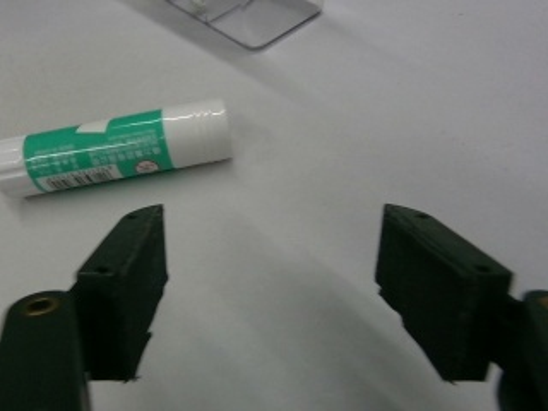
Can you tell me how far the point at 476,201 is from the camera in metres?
0.152

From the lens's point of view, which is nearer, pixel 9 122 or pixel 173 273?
pixel 173 273

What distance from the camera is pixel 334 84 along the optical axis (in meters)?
0.191

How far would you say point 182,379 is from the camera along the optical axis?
11.5 cm

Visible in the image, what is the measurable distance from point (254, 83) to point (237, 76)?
0.011 m

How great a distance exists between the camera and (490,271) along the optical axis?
68mm

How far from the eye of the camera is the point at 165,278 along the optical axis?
0.311 ft

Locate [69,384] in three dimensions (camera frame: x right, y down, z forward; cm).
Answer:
(-2.6, 2.3, 4.6)

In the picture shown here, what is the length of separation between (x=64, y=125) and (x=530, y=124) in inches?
8.59

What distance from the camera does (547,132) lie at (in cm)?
17.2

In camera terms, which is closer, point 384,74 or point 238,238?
point 238,238

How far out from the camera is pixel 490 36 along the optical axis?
8.30 inches

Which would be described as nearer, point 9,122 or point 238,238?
point 238,238

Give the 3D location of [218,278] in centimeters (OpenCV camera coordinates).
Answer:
(-2.0, 2.6, 13.3)

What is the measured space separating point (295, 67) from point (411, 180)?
0.088 metres

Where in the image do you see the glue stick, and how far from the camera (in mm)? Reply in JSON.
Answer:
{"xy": [110, 149], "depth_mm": 143}

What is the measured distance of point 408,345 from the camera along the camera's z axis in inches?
4.78
